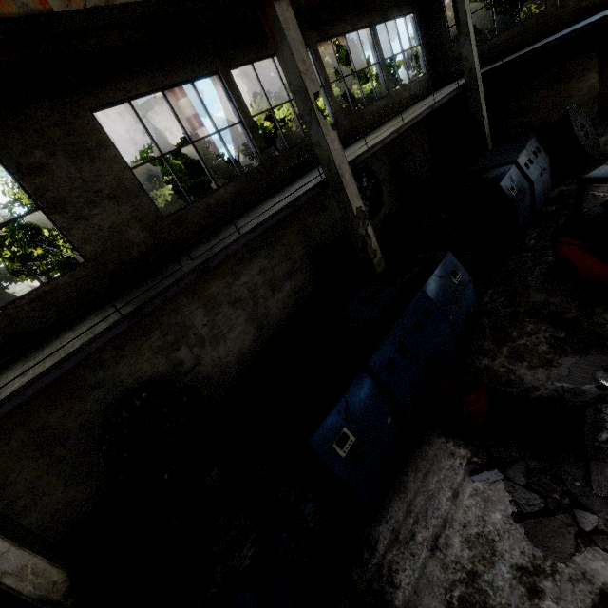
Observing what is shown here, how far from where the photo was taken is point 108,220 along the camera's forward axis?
6980mm

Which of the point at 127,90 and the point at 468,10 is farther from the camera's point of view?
the point at 468,10

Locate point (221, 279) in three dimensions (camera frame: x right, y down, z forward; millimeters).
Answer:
(-2401, -708, 8883)

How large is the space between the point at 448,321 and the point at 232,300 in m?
5.94

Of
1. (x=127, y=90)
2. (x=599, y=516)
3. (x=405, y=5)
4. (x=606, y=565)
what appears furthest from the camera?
(x=405, y=5)

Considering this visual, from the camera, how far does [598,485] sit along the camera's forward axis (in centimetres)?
380

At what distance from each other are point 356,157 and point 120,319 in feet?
24.1

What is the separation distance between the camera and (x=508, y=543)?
3818 millimetres

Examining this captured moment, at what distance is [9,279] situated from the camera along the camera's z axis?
1242 cm

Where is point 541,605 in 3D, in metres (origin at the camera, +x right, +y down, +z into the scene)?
(2.58, 3.29, 3.31)

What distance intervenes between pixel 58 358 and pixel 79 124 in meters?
5.16

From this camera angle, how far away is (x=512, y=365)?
579 cm

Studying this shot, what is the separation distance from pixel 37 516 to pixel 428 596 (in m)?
7.76

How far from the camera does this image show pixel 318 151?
297 inches

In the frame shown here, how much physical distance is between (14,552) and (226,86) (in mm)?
10672

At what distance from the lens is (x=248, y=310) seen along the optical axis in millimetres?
9531

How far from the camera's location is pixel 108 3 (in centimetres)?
430

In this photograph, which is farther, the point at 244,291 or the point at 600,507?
the point at 244,291

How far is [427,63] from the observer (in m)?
15.5

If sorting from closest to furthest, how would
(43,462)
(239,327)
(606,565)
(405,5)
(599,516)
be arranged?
(606,565), (599,516), (43,462), (239,327), (405,5)

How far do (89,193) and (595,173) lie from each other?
397 inches

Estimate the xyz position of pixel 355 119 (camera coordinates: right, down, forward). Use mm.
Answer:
(2086, -7446, 12250)

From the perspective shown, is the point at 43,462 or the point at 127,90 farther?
the point at 127,90
